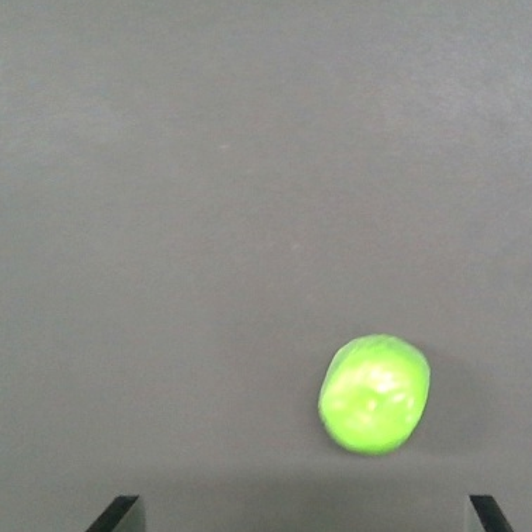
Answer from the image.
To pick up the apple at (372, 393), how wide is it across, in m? 0.063 m
